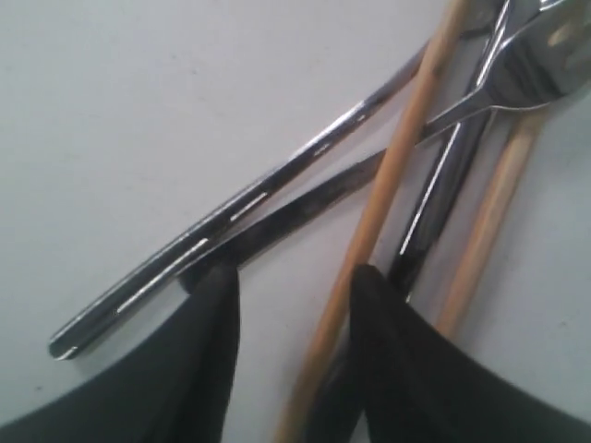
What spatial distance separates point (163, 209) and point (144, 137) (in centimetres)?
2.5

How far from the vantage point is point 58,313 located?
15.3 centimetres

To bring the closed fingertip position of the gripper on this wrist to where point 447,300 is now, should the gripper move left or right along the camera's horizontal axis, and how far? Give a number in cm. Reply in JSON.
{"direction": "right", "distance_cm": 5.0}

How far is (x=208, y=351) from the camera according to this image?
88 millimetres

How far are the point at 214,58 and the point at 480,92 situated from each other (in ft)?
0.282

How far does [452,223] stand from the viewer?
149 mm

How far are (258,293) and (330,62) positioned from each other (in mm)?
81

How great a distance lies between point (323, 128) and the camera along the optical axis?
0.152 meters

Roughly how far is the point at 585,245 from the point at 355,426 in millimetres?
96

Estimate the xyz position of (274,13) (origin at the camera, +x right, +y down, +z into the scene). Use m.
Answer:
(-0.007, -0.063, 0.153)

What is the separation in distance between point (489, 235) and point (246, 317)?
0.084 meters

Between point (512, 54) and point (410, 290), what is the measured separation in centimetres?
7.8

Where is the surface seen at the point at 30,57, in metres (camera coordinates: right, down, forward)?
(-0.088, -0.048, 0.153)

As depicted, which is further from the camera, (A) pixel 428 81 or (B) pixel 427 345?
(A) pixel 428 81

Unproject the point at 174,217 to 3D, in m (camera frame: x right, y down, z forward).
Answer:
(-0.040, 0.005, 0.152)

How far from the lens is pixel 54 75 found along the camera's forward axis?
6.02 inches

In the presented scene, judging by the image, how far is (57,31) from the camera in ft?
0.502

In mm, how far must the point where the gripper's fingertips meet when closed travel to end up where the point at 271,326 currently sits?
34

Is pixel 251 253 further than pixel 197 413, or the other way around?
pixel 251 253

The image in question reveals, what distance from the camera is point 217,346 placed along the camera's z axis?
0.087 meters

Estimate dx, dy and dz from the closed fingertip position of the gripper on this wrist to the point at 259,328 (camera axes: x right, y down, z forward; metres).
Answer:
(-0.011, 0.010, 0.032)

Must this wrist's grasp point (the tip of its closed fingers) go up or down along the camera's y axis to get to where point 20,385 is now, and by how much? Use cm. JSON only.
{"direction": "down", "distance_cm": 2.9}

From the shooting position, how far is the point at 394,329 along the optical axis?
3.65 inches

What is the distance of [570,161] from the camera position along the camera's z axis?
0.494 feet

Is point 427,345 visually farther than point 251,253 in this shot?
No
